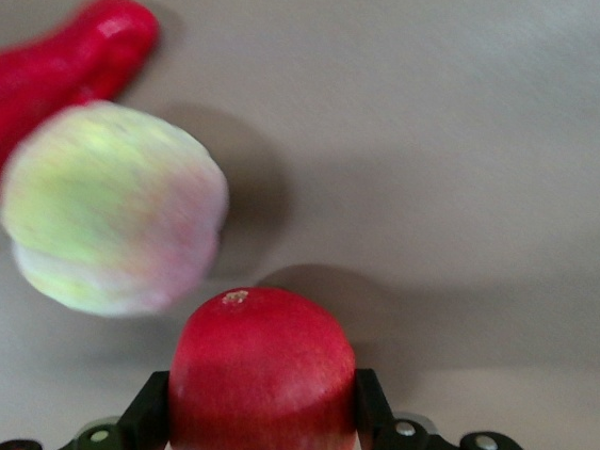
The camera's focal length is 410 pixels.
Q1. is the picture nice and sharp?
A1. not really, it's a bit blurry

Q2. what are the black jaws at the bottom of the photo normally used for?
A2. they're used for gripping and picking things up.

Q3. Checking: how far is the spot @ <262, 389> from my camera right now?
A3. 125 mm

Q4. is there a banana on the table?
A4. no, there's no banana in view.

